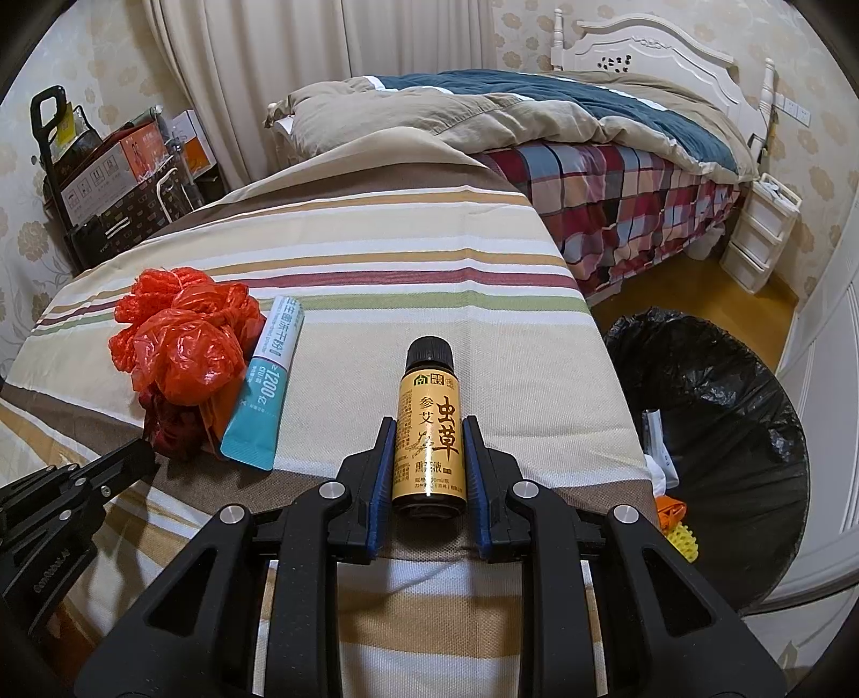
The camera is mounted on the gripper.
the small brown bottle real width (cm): 2.2
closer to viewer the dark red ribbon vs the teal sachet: dark red ribbon
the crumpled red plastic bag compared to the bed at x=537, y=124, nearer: crumpled red plastic bag
